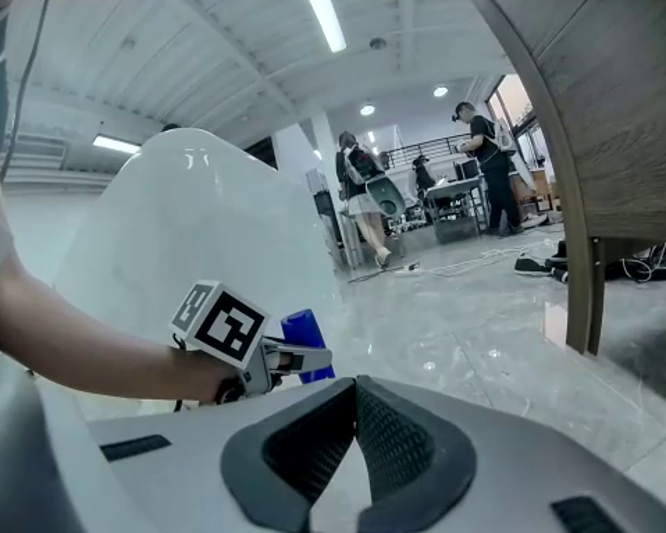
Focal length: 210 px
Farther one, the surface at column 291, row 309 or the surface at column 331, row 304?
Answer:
surface at column 331, row 304
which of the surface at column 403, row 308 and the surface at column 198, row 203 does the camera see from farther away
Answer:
surface at column 403, row 308
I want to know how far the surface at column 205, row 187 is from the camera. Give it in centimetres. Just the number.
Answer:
36.7
